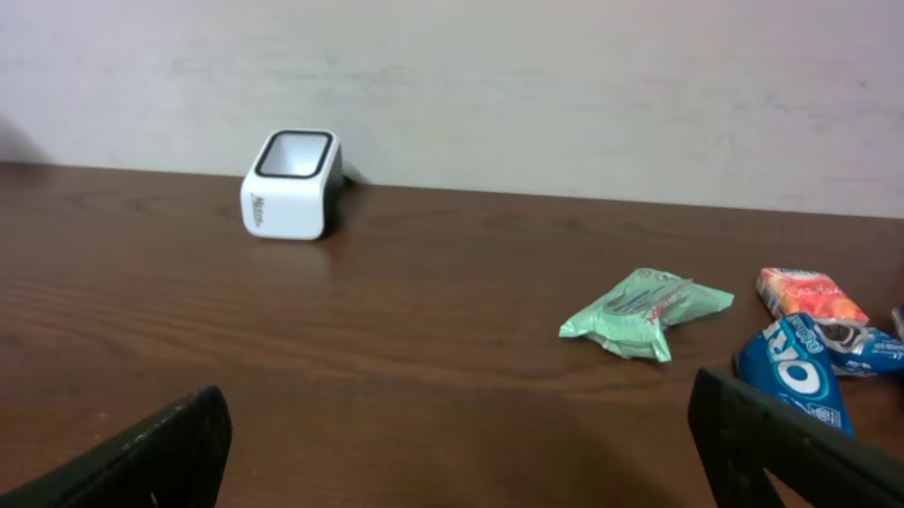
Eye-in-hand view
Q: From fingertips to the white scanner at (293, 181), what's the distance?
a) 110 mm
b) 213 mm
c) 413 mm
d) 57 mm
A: c
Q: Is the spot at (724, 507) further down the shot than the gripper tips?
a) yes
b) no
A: a
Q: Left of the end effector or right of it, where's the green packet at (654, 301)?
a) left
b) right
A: b
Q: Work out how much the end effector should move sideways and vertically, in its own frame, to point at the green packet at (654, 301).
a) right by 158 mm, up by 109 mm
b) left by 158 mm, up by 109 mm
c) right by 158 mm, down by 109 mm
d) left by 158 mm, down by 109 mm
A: c
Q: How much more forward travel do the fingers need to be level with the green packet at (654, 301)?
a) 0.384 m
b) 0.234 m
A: b
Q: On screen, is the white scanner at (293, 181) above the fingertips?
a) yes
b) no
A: a
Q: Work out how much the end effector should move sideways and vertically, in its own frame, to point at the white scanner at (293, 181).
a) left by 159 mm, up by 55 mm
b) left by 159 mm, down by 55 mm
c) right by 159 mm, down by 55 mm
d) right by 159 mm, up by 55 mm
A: b
